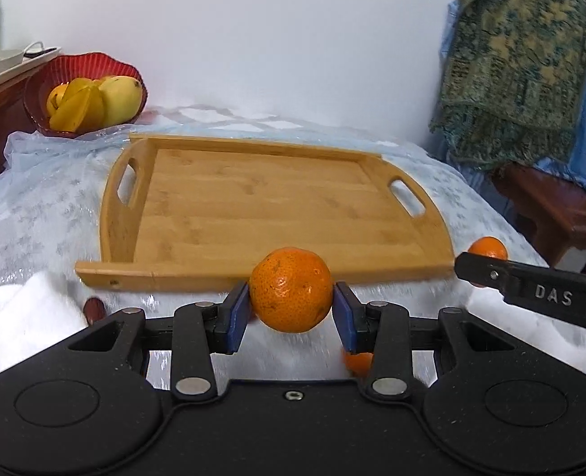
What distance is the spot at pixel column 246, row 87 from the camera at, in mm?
About 694 millimetres.

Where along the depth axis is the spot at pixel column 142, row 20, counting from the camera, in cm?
About 54 centimetres.

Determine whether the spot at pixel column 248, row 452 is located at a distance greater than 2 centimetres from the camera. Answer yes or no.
Yes.

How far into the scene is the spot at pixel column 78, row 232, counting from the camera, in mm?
About 280 millimetres.

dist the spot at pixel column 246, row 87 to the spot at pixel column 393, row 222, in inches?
About 19 inches.

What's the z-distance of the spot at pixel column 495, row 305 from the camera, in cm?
About 31 centimetres.

